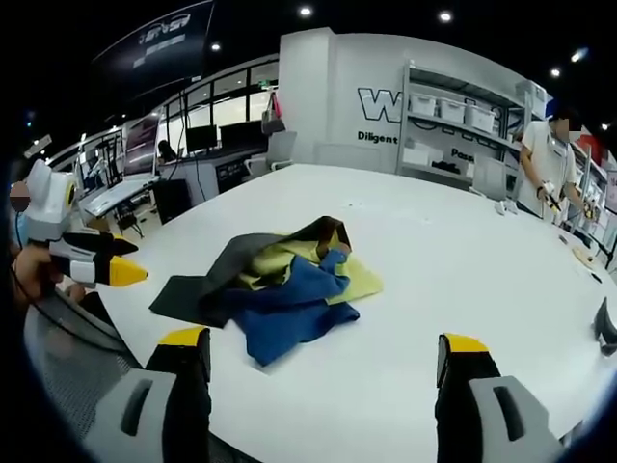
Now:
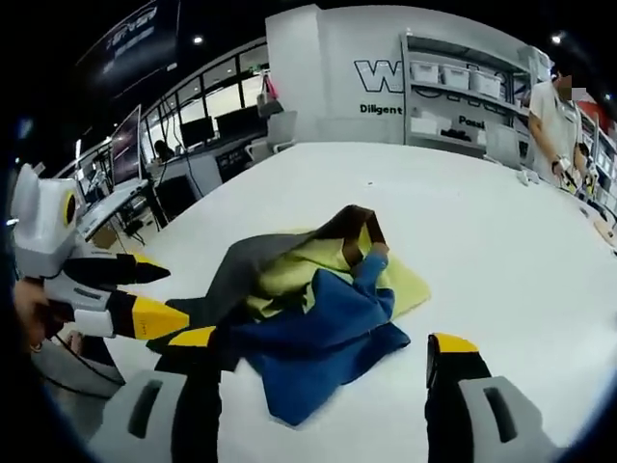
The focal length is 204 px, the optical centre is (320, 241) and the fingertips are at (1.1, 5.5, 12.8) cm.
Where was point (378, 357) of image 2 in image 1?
[332, 325]
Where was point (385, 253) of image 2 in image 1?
[346, 251]
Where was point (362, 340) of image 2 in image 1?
[321, 309]
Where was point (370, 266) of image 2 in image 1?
[332, 256]
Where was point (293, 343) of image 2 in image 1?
[271, 301]
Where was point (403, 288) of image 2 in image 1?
[360, 281]
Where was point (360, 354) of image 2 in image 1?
[319, 320]
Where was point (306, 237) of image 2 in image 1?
[289, 236]
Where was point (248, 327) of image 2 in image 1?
[239, 291]
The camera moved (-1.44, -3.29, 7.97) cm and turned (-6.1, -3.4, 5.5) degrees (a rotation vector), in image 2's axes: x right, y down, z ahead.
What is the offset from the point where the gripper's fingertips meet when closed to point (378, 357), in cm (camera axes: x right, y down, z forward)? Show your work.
Same point in image 1: (332, 325)
Lens distortion: too large to triangulate
Depth ≈ 15.7 cm
Right of the camera ≈ 5.2 cm
Down from the camera ≈ 10.4 cm
Offset = (right, down, depth) − fingertips = (5.2, 10.4, 15.7) − (1.1, 5.5, 12.8) = (4.1, 4.9, 2.9) cm
Between the fingers? no
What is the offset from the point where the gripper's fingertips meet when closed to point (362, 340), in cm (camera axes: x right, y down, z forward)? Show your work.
Same point in image 1: (321, 309)
Lens distortion: too large to triangulate
Depth ≈ 16.2 cm
Right of the camera ≈ 3.8 cm
Down from the camera ≈ 8.8 cm
Offset = (right, down, depth) − fingertips = (3.8, 8.8, 16.2) − (1.1, 5.5, 12.8) = (2.7, 3.3, 3.4) cm
Between the fingers? no
